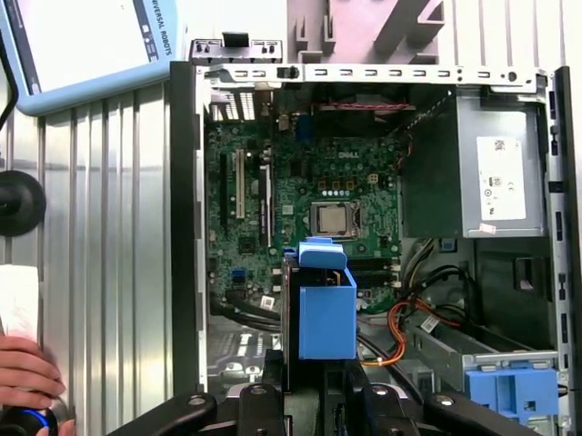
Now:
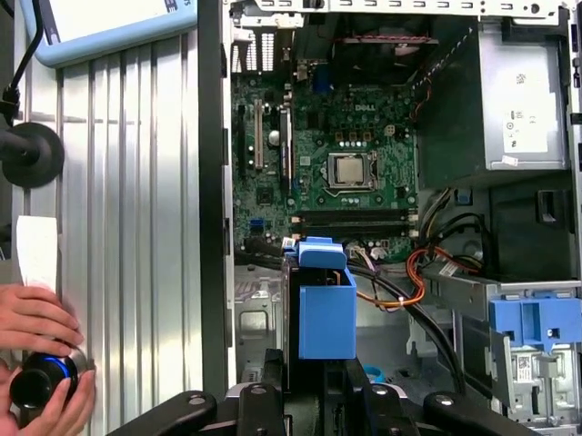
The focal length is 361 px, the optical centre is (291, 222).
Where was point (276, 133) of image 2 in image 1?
[258, 182]
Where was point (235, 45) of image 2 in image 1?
[213, 104]
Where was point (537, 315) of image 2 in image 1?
[513, 388]
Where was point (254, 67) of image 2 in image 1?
[235, 117]
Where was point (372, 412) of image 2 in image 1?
on the gripper
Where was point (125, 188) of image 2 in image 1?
[108, 234]
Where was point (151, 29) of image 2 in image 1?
[132, 78]
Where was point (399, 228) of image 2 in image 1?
[382, 278]
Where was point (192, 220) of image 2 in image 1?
hidden
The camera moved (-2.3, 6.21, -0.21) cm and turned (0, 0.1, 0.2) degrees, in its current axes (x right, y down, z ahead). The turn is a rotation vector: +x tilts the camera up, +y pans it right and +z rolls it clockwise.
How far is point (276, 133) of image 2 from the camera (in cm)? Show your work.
In image 1: (258, 182)
Lens distortion: small
With the camera's turn undone = (258, 182) rotated by (0, -0.1, -0.2) degrees = (257, 182)
Parallax in y = 182 − 133 = 49 px
Pixels from centre = 182 − 222 = -40 px
Depth = (focal length × move down − pixels from centre × move ahead) / parallax = (361 × 6.21 − (-40) × (-0.21)) / 49 = (2241.81 − 8.4) / 49 = 2233.41 / 49 = 45.6 cm
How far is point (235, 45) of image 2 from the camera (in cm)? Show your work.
In image 1: (213, 104)
Lens distortion: small
With the camera's turn undone = (213, 104) rotated by (0, -0.1, -0.2) degrees = (212, 104)
Parallax in y = 104 − 45 = 59 px
Pixels from centre = 104 − 222 = -118 px
Depth = (focal length × move down − pixels from centre × move ahead) / parallax = (361 × 6.21 − (-118) × (-0.21)) / 59 = (2241.81 − 24.78) / 59 = 2217.03 / 59 = 37.6 cm
